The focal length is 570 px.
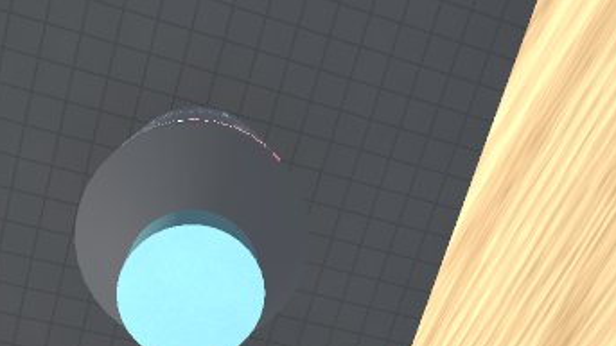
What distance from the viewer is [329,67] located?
0.802 feet

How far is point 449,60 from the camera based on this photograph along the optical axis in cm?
25.3

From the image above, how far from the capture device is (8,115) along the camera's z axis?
0.736 feet

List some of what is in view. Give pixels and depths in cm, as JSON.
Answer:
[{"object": "bottle", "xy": [193, 251], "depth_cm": 11.2}]

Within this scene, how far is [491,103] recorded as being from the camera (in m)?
0.26

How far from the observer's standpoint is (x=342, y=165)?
0.828 feet

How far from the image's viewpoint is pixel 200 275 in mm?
114

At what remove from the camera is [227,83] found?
0.781 feet

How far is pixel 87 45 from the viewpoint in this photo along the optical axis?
0.740ft
